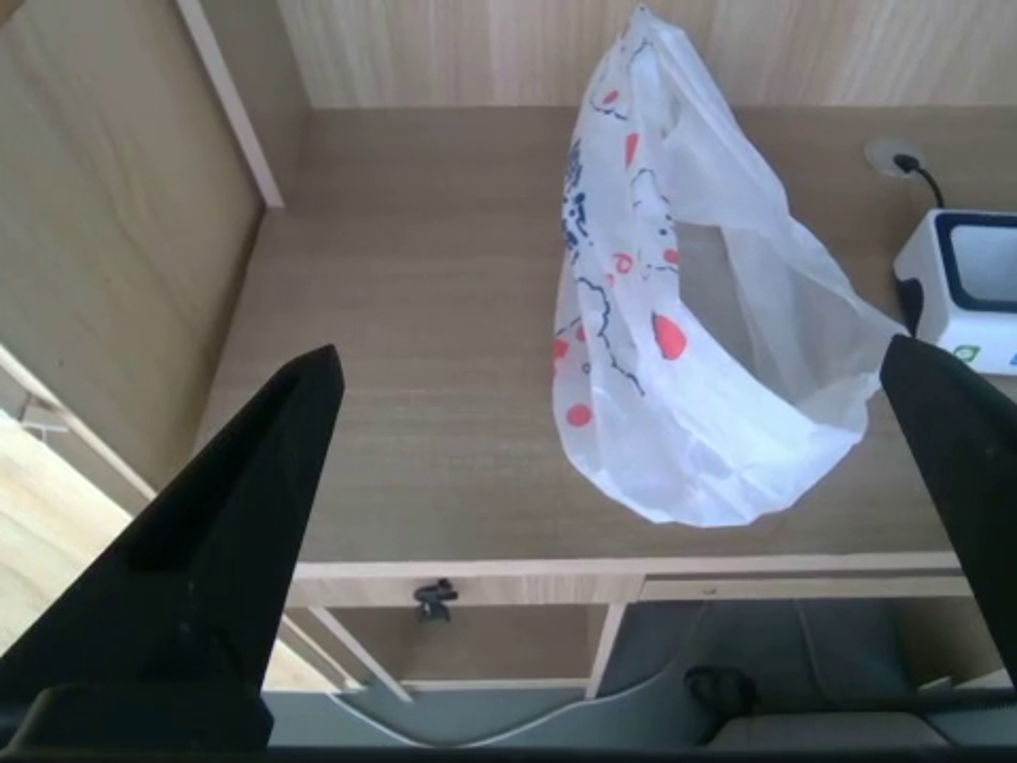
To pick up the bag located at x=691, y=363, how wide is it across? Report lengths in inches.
11
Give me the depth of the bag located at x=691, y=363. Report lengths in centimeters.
40
